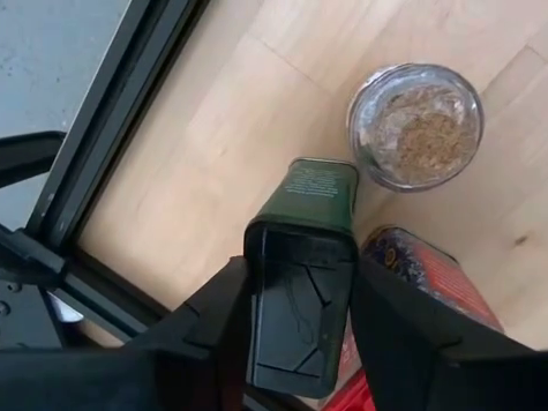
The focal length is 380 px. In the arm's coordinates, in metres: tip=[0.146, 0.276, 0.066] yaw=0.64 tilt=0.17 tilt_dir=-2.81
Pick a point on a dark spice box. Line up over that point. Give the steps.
Dark spice box: pixel (297, 271)
Spot straight below the gripper: (301, 277)
Offset right in the picture: about -0.001 m
Offset up in the picture: about 0.006 m
Picture right, in the arm's axes = (cos(yaw), sin(yaw)) = (cos(0.64), sin(0.64)) = (0.802, 0.597)
Picture up, in the arm's axes = (-sin(yaw), cos(yaw)) = (-0.597, 0.802)
Move = offset right * picture right + offset up * picture up = -0.001 * (0.802, 0.597) + 0.006 * (-0.597, 0.802) = (-0.004, 0.004) m
Goal = tip + move = (0.146, 0.276) + (-0.004, 0.004) = (0.142, 0.280) m
Length of the move = sqrt((-0.004)^2 + 0.004^2) = 0.006 m
Lined up to begin with (within 0.02 m)? 0.006 < 0.02, so yes
